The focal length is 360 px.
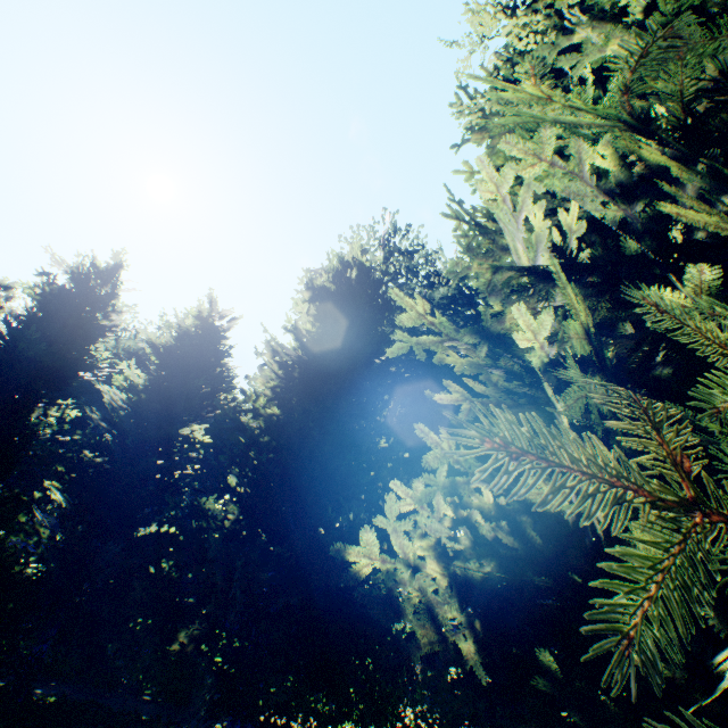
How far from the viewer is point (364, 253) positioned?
16.3 meters

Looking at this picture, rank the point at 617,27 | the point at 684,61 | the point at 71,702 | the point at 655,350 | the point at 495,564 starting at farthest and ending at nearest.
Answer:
the point at 71,702
the point at 617,27
the point at 495,564
the point at 655,350
the point at 684,61

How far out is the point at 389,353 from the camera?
561 cm

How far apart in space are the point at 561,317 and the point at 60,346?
55.0 ft

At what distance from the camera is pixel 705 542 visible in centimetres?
108

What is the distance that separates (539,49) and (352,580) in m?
9.83

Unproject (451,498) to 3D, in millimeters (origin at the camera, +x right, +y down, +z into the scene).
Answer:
(1076, 1666, 4500)

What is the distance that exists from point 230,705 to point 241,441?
5.71 metres

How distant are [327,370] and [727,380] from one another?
35.2 feet

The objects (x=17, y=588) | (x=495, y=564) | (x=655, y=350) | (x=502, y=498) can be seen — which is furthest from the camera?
(x=17, y=588)

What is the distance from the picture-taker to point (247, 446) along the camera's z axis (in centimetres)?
1070

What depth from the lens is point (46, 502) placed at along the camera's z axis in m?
27.2

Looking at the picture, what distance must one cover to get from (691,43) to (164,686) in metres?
15.4

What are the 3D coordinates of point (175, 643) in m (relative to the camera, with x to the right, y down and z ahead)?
(-4.45, 6.60, 8.60)

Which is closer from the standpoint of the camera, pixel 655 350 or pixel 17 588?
pixel 655 350

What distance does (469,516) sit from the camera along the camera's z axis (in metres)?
4.59

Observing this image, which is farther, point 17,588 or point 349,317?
point 349,317

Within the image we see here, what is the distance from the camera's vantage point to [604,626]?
37.5 inches

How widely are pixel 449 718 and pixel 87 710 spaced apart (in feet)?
28.8

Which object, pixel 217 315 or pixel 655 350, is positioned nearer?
pixel 655 350

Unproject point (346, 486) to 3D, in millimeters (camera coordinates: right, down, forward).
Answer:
(-471, 3268, 9727)

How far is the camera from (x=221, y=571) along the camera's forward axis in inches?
314

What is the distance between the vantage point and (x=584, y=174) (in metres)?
3.36
